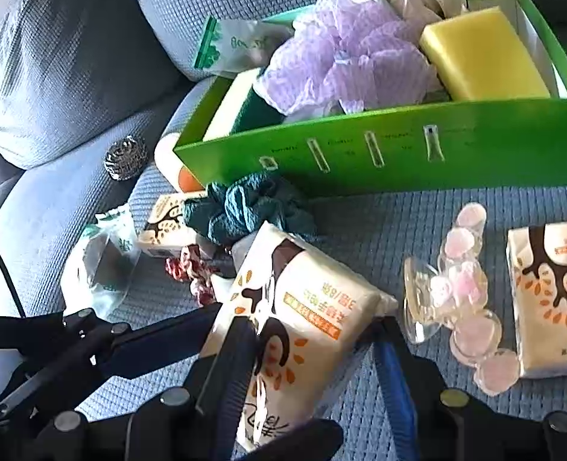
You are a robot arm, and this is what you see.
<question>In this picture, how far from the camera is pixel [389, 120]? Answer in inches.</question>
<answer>7.5 inches.</answer>
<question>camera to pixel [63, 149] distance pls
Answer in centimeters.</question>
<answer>Depth: 58.9 centimeters.</answer>
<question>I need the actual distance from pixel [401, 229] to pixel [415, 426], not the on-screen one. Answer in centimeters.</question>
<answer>Estimated: 16.4 centimeters.</answer>
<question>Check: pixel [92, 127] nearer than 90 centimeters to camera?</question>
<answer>yes</answer>
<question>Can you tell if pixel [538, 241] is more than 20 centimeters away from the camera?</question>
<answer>no</answer>
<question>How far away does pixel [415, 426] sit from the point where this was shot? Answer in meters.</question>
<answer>I'd say 0.068 meters.</answer>
